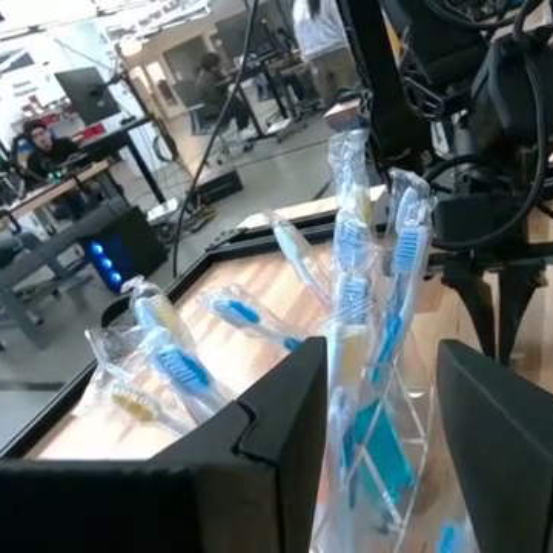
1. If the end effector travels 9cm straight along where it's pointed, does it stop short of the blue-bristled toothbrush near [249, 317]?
Yes
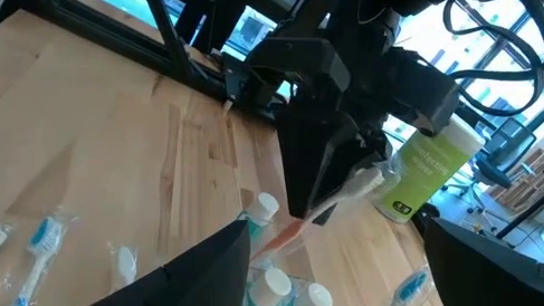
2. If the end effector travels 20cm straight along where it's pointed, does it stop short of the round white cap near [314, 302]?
No
